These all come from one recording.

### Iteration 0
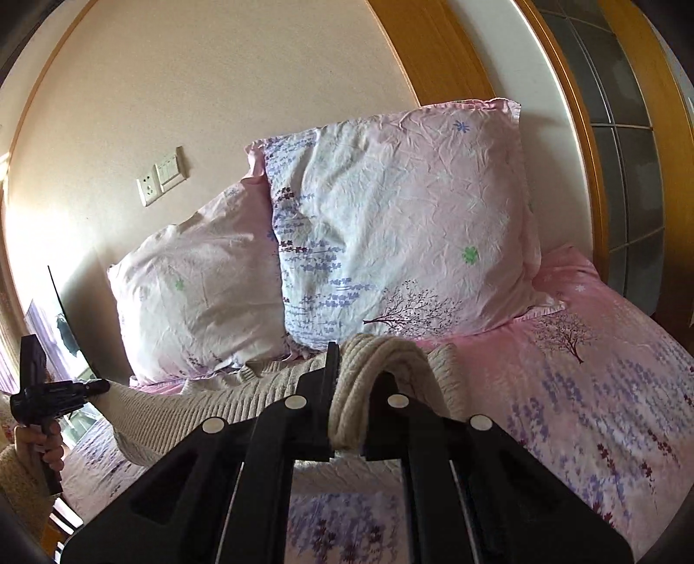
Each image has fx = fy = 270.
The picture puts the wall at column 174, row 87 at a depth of 40.7 cm.
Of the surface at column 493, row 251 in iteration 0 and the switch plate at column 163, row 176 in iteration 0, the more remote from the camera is the switch plate at column 163, row 176 in iteration 0.

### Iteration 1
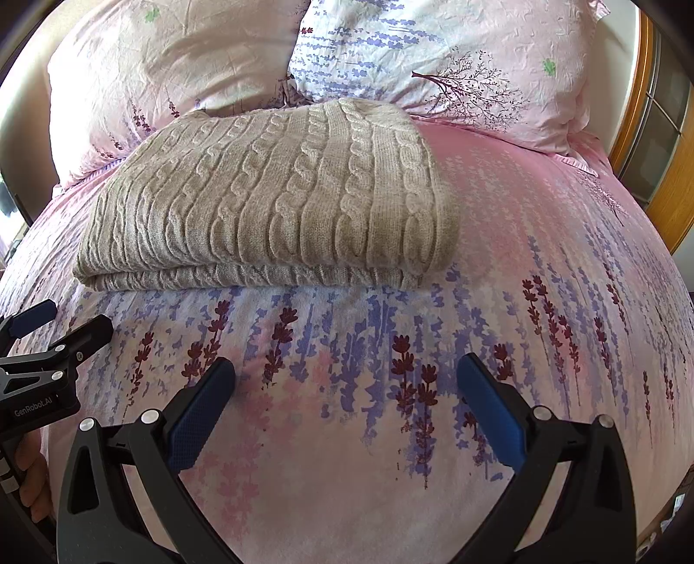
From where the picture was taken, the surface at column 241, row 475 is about 8.3 cm away.
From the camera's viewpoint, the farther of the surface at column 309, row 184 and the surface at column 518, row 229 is the surface at column 518, row 229.
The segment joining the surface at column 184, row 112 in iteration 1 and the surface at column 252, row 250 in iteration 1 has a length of 29.6 cm.
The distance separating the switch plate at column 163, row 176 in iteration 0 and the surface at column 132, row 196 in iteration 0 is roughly 13.9 cm.
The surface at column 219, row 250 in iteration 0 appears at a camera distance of 41.8 cm.
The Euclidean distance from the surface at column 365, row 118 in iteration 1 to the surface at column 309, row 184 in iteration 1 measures 9.4 cm.
